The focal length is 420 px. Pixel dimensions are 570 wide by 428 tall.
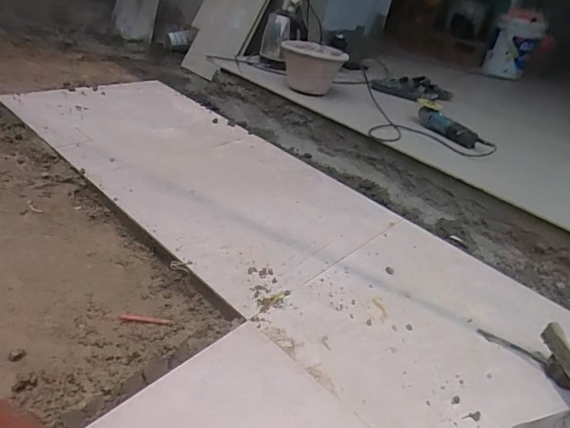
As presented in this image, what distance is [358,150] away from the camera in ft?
4.740

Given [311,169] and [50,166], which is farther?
[311,169]

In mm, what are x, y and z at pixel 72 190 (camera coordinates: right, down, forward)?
(-525, -58, 1043)

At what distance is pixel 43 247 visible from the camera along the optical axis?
896 mm

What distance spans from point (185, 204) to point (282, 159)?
0.419 metres

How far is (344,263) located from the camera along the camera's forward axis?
0.955 meters

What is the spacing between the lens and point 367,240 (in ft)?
3.449

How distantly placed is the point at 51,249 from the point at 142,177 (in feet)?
0.943

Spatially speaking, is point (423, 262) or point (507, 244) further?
point (507, 244)

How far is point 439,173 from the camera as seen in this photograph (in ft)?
4.298

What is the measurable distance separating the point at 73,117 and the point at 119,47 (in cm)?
82.4

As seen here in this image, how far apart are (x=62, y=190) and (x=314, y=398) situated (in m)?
0.784

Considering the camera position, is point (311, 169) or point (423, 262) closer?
point (423, 262)

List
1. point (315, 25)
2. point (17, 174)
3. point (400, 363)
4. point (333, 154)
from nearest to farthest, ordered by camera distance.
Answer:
point (400, 363), point (17, 174), point (333, 154), point (315, 25)

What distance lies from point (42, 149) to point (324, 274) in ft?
2.629

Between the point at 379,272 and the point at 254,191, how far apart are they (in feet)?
1.308

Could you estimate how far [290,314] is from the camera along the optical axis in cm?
80.1

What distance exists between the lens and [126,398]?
62.2 cm

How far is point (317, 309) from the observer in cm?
83.0

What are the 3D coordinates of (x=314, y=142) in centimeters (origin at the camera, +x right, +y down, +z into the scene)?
(10.4, -25.7, 151.4)

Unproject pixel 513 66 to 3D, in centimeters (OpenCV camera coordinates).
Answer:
(136.2, -87.4, 251.4)

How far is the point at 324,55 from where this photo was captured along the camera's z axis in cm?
154.7

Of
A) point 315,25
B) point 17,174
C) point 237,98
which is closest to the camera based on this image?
point 17,174
